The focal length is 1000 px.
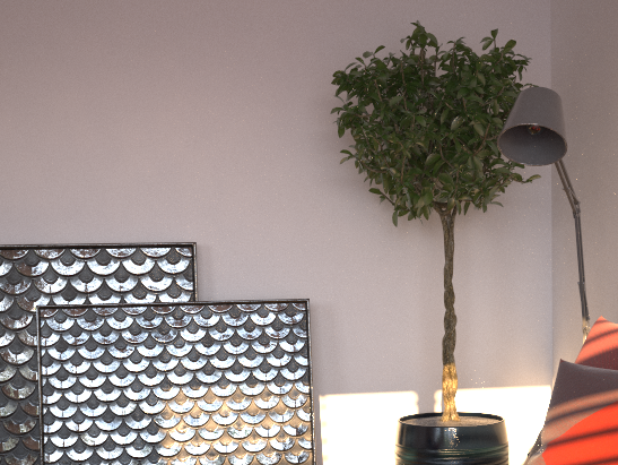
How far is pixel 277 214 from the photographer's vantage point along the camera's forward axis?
4.07 meters

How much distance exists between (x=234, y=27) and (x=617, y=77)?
1485 millimetres

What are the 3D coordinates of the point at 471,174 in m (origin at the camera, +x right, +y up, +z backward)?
(0.58, 0.20, -3.60)

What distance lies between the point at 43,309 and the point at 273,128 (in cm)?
114

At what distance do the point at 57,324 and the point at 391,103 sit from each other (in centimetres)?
147

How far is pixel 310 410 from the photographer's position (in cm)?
383

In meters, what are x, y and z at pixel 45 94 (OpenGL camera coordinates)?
(-1.00, 0.52, -3.96)

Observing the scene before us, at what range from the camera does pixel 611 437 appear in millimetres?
1918

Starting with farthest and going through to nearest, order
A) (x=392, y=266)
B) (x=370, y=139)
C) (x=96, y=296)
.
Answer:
(x=392, y=266)
(x=96, y=296)
(x=370, y=139)

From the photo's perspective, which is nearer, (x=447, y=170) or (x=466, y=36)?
(x=447, y=170)

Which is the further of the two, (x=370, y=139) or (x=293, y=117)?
(x=293, y=117)

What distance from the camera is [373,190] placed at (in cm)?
397

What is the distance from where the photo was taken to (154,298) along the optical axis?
389cm

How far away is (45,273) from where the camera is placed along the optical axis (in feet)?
12.6

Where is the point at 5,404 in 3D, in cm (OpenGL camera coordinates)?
(-114, -65, -377)

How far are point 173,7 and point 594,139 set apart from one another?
1702mm

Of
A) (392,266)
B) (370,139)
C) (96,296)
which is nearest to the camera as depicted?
(370,139)

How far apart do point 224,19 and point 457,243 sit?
1288mm

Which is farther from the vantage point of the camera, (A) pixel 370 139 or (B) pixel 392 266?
(B) pixel 392 266

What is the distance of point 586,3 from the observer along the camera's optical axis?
3.91m

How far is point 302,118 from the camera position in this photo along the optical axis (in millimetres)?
4104

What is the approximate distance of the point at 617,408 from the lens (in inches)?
78.0

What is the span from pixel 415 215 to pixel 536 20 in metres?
1.05
